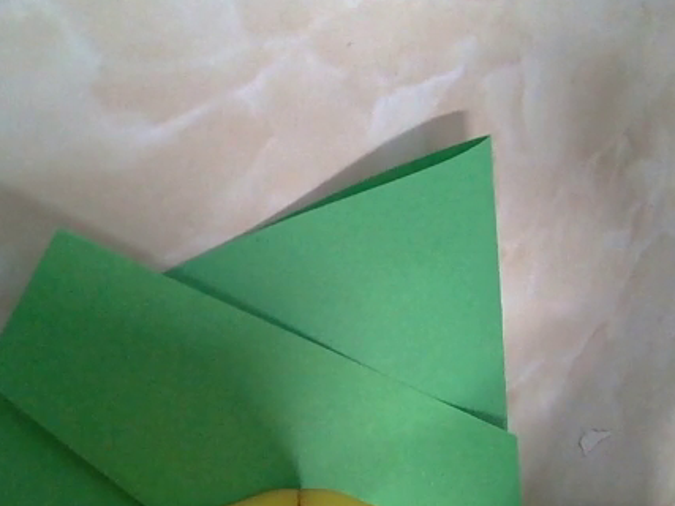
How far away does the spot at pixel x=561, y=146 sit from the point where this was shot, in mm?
The depth is 126 mm.
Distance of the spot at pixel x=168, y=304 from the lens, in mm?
About 72 mm from the camera.
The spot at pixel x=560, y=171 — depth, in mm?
Looks like 127 mm.
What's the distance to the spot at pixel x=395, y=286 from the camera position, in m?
The depth is 0.098 m.
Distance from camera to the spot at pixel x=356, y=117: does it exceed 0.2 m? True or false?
false
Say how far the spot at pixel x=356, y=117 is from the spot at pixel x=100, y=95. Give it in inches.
roughly 1.5 in
